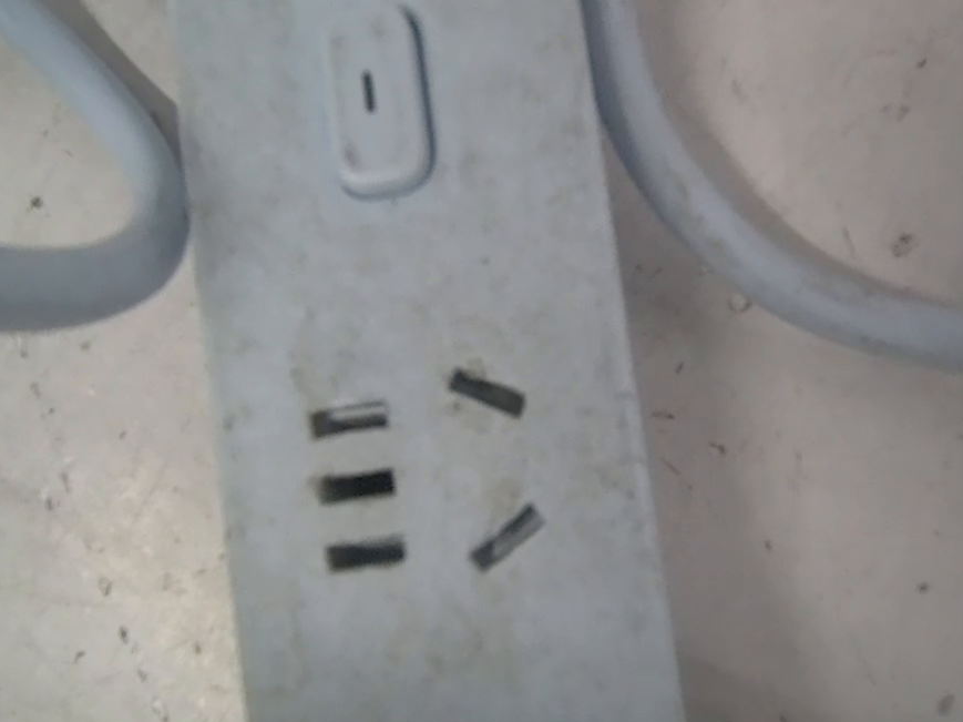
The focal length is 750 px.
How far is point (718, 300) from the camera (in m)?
0.10
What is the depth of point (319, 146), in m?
0.08
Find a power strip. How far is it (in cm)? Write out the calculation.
Pixel: (406, 301)
Edge pixels: (218, 434), (634, 381)
Size in pixels = √((634 - 218)² + (434 - 381)²) = 419 px
Actual size ≈ 4.5 cm
Depth = focal length · actual size / size in pixels = 750 · 4.5 / 419 = 8.1 cm
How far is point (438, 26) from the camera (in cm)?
7.9
